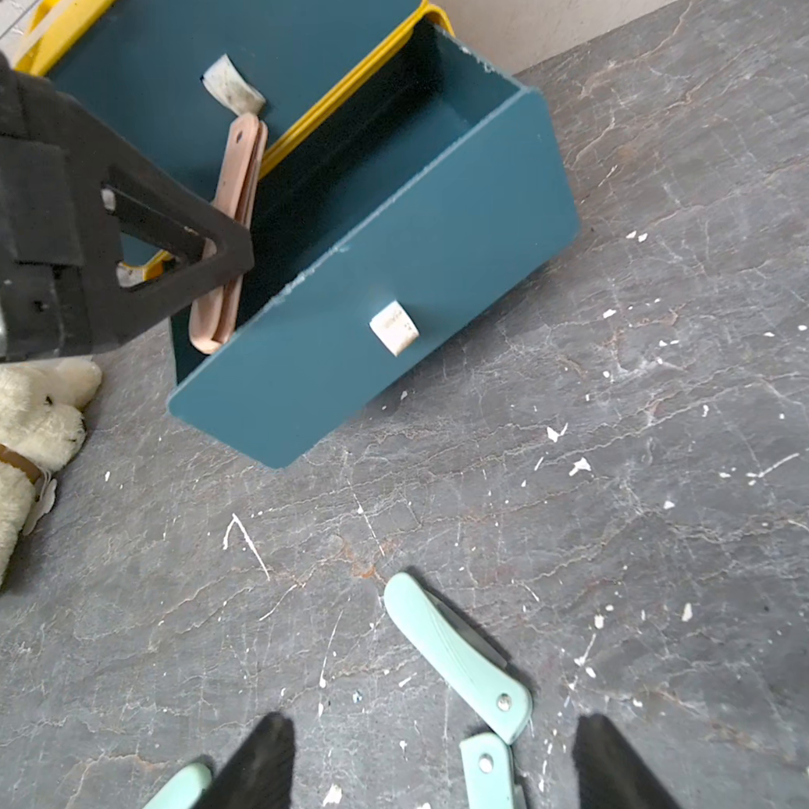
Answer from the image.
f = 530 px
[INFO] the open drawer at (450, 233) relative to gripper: Right by 0 cm, up by 6 cm, forward by 18 cm
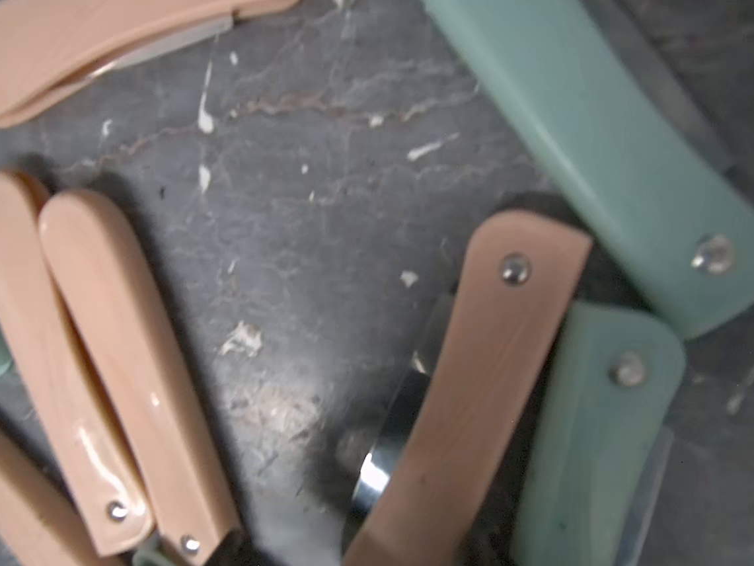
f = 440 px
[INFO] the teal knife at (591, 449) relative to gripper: Right by 4 cm, up by 2 cm, forward by 0 cm
